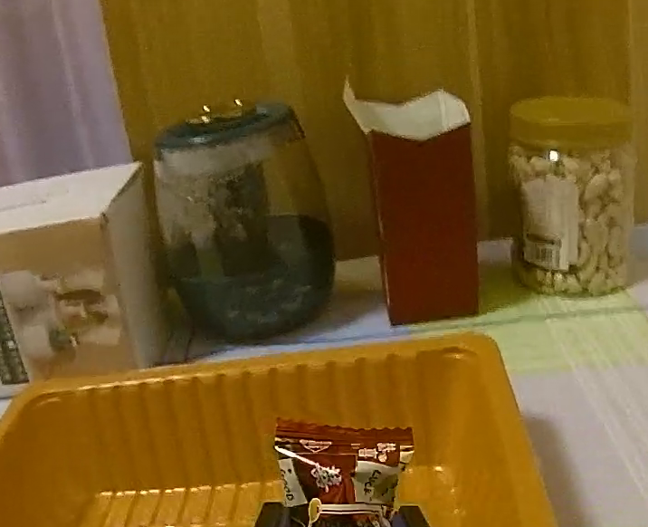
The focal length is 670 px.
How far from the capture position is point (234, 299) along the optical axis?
18.95 inches

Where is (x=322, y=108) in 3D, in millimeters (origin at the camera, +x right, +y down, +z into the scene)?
(-1, -132, 564)

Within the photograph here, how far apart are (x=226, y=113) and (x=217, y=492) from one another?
0.856 feet

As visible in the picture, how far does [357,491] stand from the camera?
0.447 feet

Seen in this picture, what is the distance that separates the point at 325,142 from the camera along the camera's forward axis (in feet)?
1.882

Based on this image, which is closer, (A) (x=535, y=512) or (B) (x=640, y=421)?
(A) (x=535, y=512)

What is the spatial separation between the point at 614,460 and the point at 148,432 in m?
0.256

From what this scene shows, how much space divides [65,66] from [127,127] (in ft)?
3.120

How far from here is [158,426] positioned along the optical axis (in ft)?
1.177

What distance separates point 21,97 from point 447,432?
135.0 cm

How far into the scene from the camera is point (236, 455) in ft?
1.171

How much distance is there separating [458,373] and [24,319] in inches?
12.20

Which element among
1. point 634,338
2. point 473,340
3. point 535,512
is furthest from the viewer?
point 634,338

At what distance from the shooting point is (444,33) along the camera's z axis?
542 mm

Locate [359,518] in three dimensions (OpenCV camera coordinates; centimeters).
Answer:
(0.7, 5.1, 13.0)

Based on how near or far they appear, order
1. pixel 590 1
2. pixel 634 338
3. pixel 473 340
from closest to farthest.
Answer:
pixel 473 340
pixel 634 338
pixel 590 1

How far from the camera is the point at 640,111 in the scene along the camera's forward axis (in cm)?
56.4

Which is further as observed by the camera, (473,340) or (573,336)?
(573,336)

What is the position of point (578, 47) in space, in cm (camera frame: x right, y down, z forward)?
(21.8, -19.4, 54.4)

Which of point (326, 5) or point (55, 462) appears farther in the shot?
point (326, 5)

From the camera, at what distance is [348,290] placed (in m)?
0.559

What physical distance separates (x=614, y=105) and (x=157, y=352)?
40.2 centimetres

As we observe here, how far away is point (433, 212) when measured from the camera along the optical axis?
0.457m
